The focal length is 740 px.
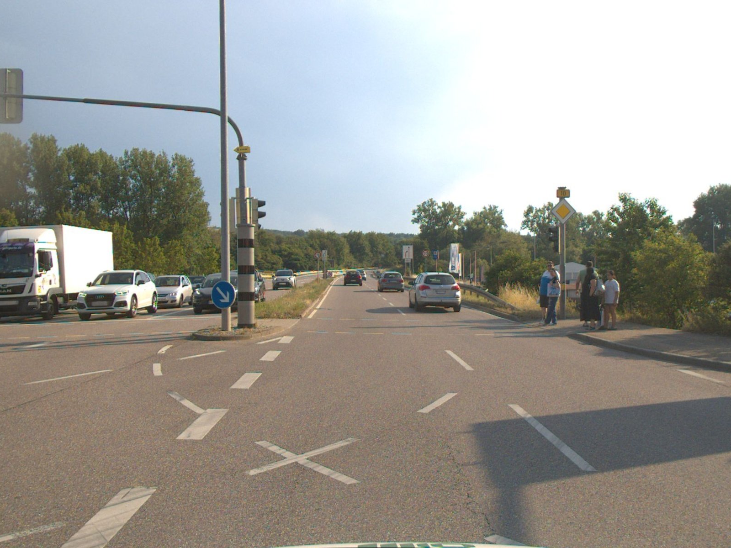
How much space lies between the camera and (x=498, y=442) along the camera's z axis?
262 inches

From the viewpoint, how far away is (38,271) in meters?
26.5

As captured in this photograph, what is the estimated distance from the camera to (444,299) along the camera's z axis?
27.8m

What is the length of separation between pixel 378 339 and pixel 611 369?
20.3 feet

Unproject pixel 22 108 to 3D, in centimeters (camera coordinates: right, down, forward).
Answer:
(-877, -404, 1898)

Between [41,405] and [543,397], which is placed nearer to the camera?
[41,405]

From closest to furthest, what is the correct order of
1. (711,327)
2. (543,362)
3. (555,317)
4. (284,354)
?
(543,362), (284,354), (711,327), (555,317)

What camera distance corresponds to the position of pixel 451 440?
6.72 metres

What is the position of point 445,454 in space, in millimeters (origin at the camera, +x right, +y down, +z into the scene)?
(675, 1444, 6205)

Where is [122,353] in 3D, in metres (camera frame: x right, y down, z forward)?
(-4.48, 1.40, 13.70)

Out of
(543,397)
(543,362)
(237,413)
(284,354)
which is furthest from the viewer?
(284,354)

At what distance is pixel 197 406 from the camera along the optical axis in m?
8.27

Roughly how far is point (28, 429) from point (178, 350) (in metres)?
6.95

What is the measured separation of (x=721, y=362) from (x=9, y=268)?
24385mm

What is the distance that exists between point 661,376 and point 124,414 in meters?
7.58

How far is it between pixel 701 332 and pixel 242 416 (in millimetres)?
12398

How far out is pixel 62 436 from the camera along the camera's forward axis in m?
6.71

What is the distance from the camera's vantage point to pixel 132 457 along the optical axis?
6055 millimetres

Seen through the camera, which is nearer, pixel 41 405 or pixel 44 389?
pixel 41 405

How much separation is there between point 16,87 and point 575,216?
1656cm

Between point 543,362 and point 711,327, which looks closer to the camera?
point 543,362

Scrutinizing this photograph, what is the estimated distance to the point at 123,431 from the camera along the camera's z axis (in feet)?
22.9

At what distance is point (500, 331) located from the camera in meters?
19.1
